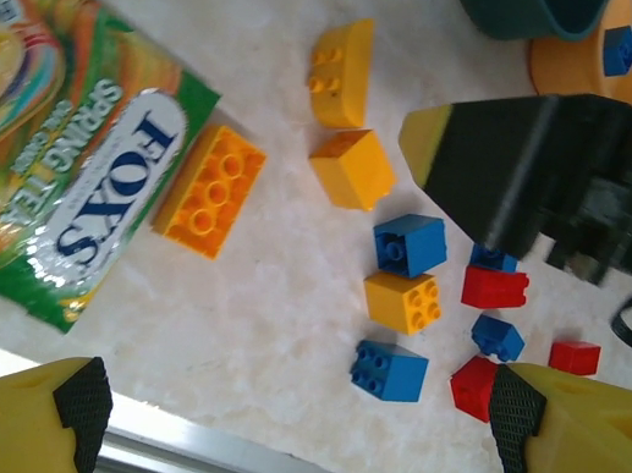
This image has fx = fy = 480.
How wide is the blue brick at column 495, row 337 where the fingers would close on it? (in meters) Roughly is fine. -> Looks like 0.03 meters.
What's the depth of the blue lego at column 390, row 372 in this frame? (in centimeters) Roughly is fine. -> Its depth is about 32 centimeters.
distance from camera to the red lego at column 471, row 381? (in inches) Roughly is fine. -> Its depth is about 16 inches.
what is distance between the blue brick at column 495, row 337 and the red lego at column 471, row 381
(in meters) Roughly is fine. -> Best guess: 0.04 meters.
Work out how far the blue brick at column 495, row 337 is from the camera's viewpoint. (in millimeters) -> It's roughly 402 millimeters from the lens.
